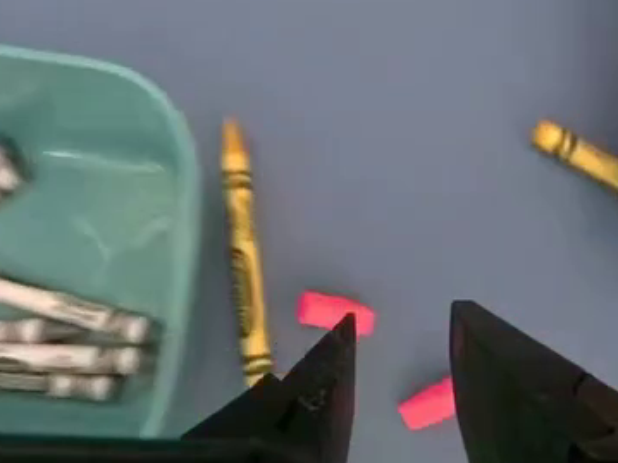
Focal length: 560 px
1. Tell me the distance from the viewpoint to the spot at pixel x=379, y=61. Roughly is fine. Answer in a sentence.
By my estimate, the spot at pixel x=379, y=61 is 20cm from the camera.
2. Tell me the distance from the viewpoint to the yellow crayon at x=241, y=253. Roughly is fine. Answer in a sentence.
By my estimate, the yellow crayon at x=241, y=253 is 18cm from the camera.
3. Tell me the distance from the viewpoint to the spot at pixel x=193, y=381. Roughly is fine. Answer in a sentence.
By my estimate, the spot at pixel x=193, y=381 is 19cm from the camera.
4. Tell me the distance from the viewpoint to the spot at pixel x=510, y=43. Roughly is fine. Answer in a sentence.
By my estimate, the spot at pixel x=510, y=43 is 20cm from the camera.
5. Tell me the distance from the viewpoint to the spot at pixel x=450, y=88. Roughly is fine. Answer in a sentence.
By my estimate, the spot at pixel x=450, y=88 is 20cm from the camera.
6. Tell me the distance from the viewpoint to the spot at pixel x=226, y=248. Roughly is fine. Answer in a sentence.
By my estimate, the spot at pixel x=226, y=248 is 19cm from the camera.
